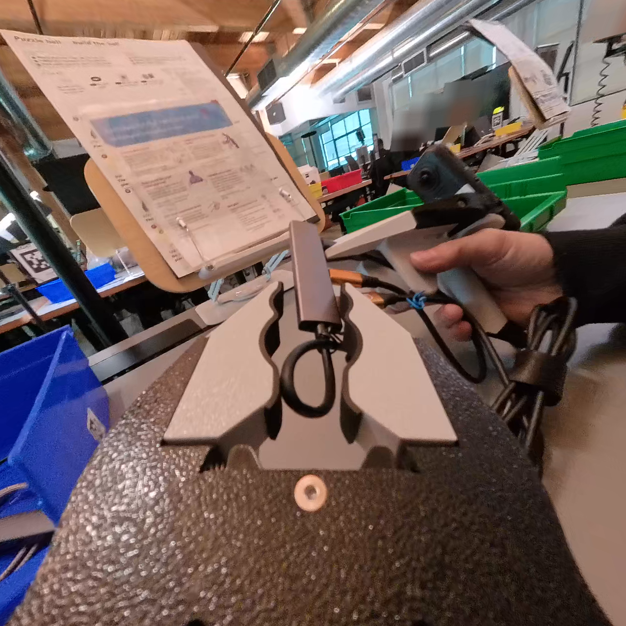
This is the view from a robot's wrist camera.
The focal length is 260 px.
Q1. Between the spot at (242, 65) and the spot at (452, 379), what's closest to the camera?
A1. spot at (452, 379)

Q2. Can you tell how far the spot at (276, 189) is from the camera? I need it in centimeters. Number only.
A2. 49.3

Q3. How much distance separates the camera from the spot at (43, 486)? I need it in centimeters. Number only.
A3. 12.5

